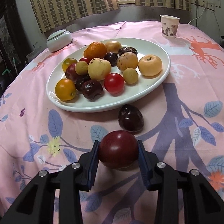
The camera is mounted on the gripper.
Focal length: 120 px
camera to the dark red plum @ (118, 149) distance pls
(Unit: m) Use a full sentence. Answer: Along the camera's viewing axis, the dark red plum @ (118, 149) is 0.10 m out.
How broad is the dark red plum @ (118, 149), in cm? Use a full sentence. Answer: Edge to edge, the dark red plum @ (118, 149) spans 4 cm.
